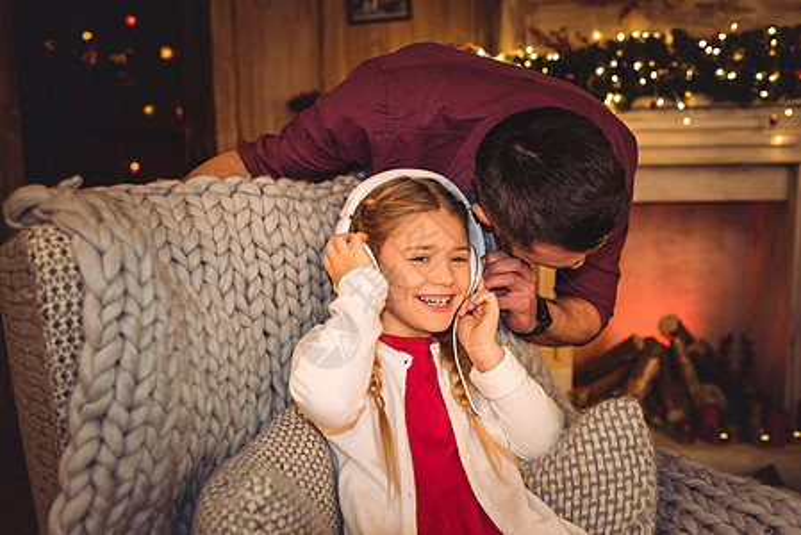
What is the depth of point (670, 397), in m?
2.422
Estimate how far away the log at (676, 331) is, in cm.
258.2
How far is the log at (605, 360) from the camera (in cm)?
259.6
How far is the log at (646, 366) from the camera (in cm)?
246.1
